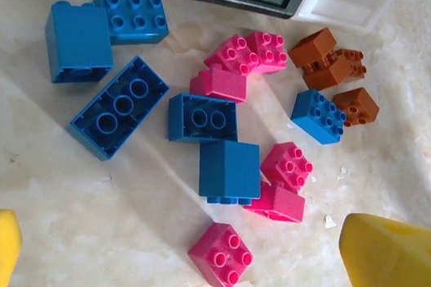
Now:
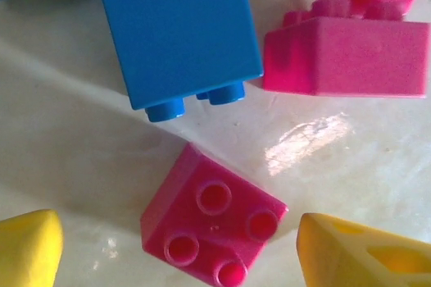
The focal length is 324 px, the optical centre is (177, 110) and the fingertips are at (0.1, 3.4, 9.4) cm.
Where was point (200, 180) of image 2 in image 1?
[230, 233]
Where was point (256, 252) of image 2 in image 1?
[243, 270]
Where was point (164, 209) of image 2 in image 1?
[212, 243]
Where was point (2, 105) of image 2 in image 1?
[151, 181]
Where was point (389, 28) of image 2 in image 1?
[294, 195]
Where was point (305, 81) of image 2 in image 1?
[268, 206]
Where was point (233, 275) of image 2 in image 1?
[234, 278]
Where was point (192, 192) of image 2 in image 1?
[227, 237]
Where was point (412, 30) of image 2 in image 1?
[300, 198]
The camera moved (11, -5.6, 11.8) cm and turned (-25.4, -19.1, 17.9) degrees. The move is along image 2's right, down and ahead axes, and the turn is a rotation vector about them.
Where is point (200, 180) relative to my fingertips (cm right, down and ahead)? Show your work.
In image 1: (230, 233)
Lens distortion: small
Corrected for the turn = (230, 233) rotated by (25.4, 19.1, -17.9) degrees = (362, 49)
Disparity in x = 362 - 200 = 162 px
Pixels from centre = 362 - 177 = 185 px
Depth = (focal length * move right - pixels from centre * move ahead) / disparity = (324 * 11 - 185 * 11.8) / 162 = (3564 - 2183) / 162 = 1381 / 162 = 8.5 cm
Right of the camera = (x - centre x) * depth / focal length = (200 - 177) * 8.5 / 324 = 0.6 cm
Down from the camera = (y - centre y) * depth / focal length = (180 - 110) * 8.5 / 324 = 1.8 cm
Offset = (right, down, depth) - fingertips = (0.6, 1.8, 8.5) - (0.1, 3.4, 9.4) = (0.5, -1.6, -0.9) cm
Would the fingertips close on that exact spot? maybe
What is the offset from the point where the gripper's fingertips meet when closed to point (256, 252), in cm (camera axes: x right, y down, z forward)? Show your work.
In image 1: (243, 270)
Lens distortion: small
Corrected for the turn = (243, 270) rotated by (25.4, 19.1, -17.9) degrees = (383, 81)
Disparity in y = 81 - 252 = -171 px
Pixels from centre = 81 - 110 = -29 px
Depth = (focal length * move down - pixels from centre * move ahead) / disparity = (324 * (-5.6) - (-29) * 11.8) / (-171) = (-1814.4 - (-342.2)) / (-171) = -1472.2 / (-171) = 8.6 cm
Right of the camera = (x - centre x) * depth / focal length = (256 - 177) * 8.6 / 324 = 2.1 cm
Down from the camera = (y - centre y) * depth / focal length = (252 - 110) * 8.6 / 324 = 3.8 cm
Offset = (right, down, depth) - fingertips = (2.1, 3.8, 8.6) - (0.1, 3.4, 9.4) = (2.0, 0.4, -0.8) cm
Would the fingertips close on that exact spot? maybe
